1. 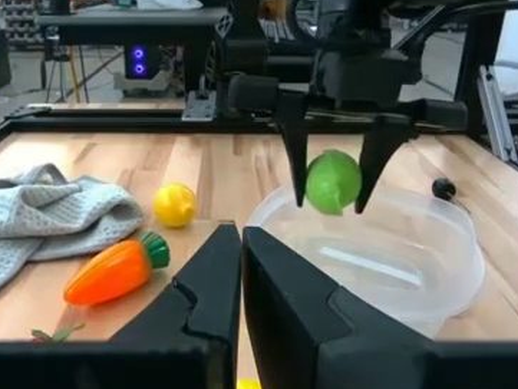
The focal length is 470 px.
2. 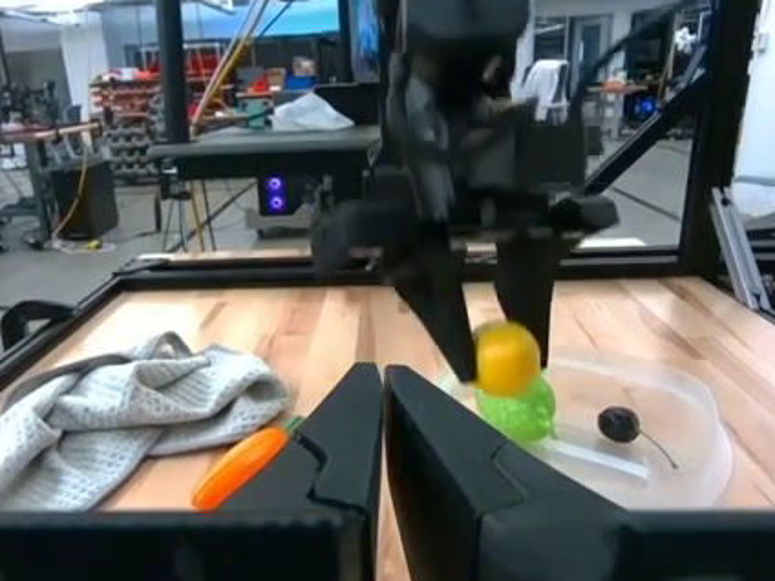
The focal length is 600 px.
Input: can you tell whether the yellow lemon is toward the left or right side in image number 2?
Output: right
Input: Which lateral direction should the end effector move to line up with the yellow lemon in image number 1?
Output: left
